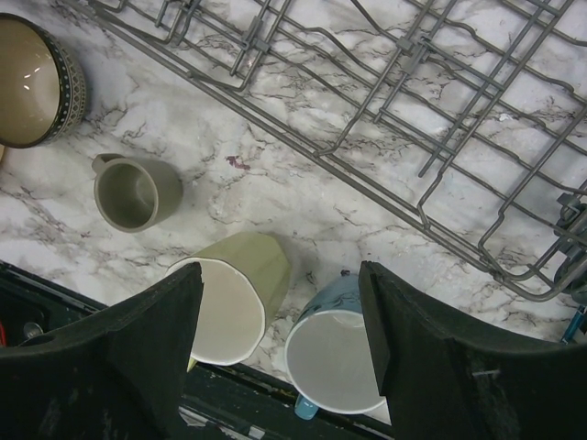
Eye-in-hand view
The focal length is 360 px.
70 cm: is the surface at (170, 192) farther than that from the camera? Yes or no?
No.
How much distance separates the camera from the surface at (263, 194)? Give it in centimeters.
About 34.5 cm.
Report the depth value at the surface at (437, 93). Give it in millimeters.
About 290 mm.
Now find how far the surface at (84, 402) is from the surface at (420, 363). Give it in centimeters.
About 7.0 cm.
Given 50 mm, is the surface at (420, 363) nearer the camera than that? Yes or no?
No.
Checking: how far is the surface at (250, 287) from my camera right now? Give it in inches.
About 9.5 in.
